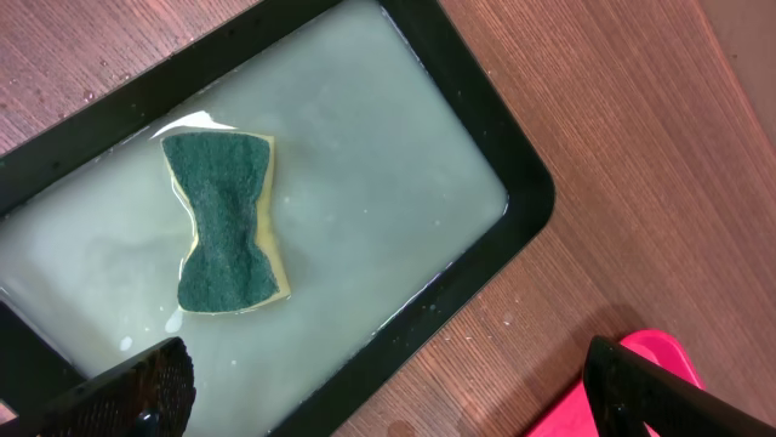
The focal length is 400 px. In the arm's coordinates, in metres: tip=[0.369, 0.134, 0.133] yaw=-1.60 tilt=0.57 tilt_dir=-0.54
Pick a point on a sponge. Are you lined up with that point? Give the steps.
Sponge: pixel (222, 162)
Where the gripper would land: (312, 284)
Offset right in the image ~ -0.048 m
Offset up in the image ~ 0.064 m
Image right, in the arm's axes = (cos(yaw), sin(yaw)) = (cos(-1.60), sin(-1.60)) = (-0.029, -1.000)
Image up, in the arm's axes = (-sin(yaw), cos(yaw)) = (1.000, -0.029)
Move = offset right * image right + offset up * image up = -0.048 * (-0.029, -1.000) + 0.064 * (1.000, -0.029) = (0.065, 0.046) m
Goal = tip + move = (0.369, 0.134) + (0.065, 0.046) = (0.434, 0.180) m
Length of the move = sqrt(0.065**2 + 0.046**2) = 0.080 m
Lined up (within 0.02 m)? 0.080 >= 0.02, so no
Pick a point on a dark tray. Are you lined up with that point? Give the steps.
Dark tray: pixel (112, 119)
Where the gripper would land: (312, 284)
Offset right in the image ~ -0.097 m
Offset up in the image ~ 0.082 m
Image right, in the arm's axes = (cos(yaw), sin(yaw)) = (cos(-1.60), sin(-1.60)) = (-0.029, -1.000)
Image up, in the arm's axes = (-sin(yaw), cos(yaw)) = (1.000, -0.029)
Move = offset right * image right + offset up * image up = -0.097 * (-0.029, -1.000) + 0.082 * (1.000, -0.029) = (0.085, 0.095) m
Goal = tip + move = (0.369, 0.134) + (0.085, 0.095) = (0.454, 0.229) m
Length of the move = sqrt(0.085**2 + 0.095**2) = 0.127 m
Lined up (within 0.02 m)? 0.127 >= 0.02, so no
